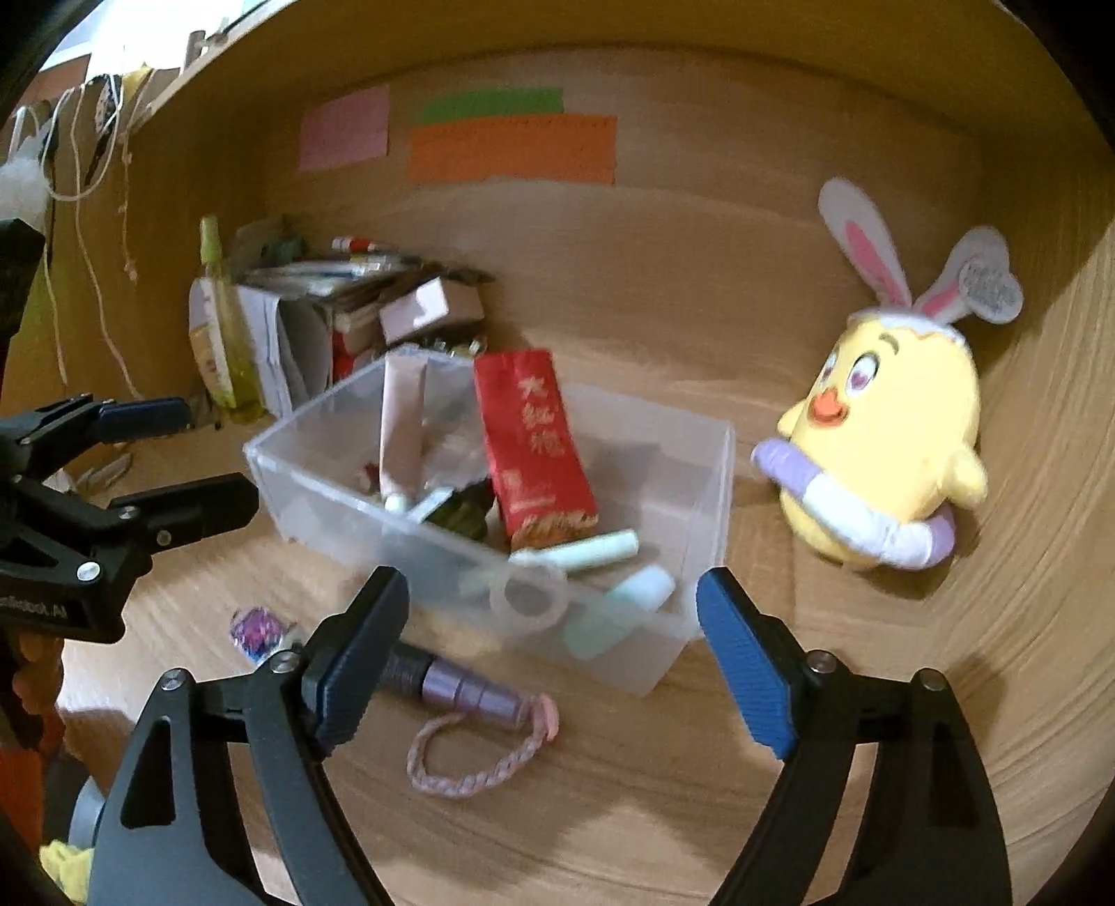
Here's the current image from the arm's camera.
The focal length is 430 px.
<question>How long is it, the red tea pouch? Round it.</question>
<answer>Roughly 13 cm at its longest.</answer>
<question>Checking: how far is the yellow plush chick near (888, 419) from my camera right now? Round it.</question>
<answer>I'd say 19 cm.</answer>
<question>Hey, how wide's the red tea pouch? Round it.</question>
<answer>6 cm, roughly.</answer>
